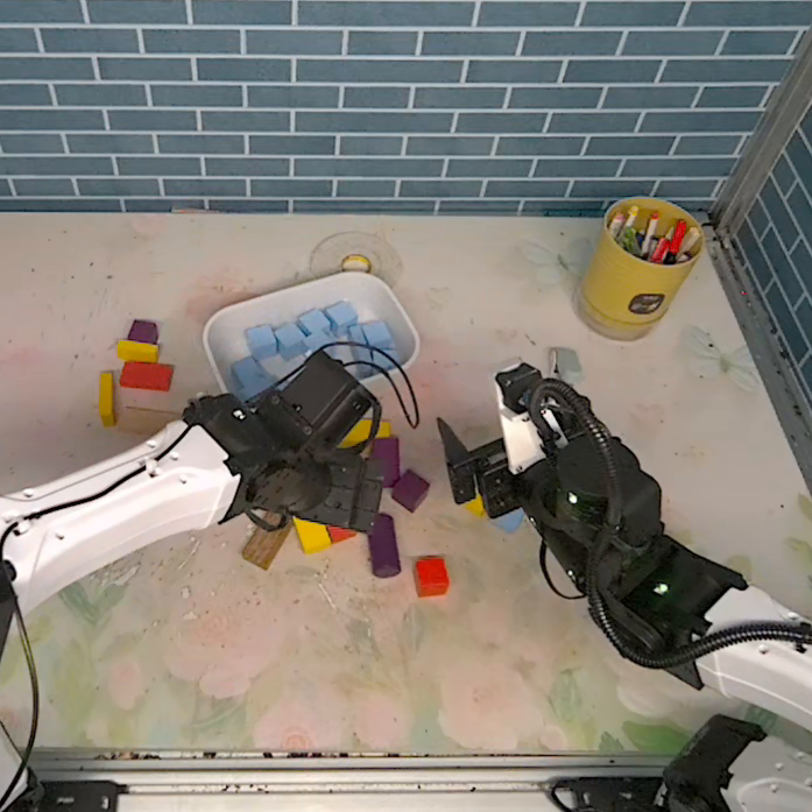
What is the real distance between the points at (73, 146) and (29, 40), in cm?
17.1
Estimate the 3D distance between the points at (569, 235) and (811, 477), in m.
0.426
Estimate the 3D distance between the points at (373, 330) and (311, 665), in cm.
40.4
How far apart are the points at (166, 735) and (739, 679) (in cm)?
50.2
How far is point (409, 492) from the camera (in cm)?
94.0
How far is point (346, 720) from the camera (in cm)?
81.2
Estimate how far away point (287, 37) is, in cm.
104.0
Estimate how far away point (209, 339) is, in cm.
102.3
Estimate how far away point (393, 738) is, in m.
0.804
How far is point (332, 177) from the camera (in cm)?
122.2
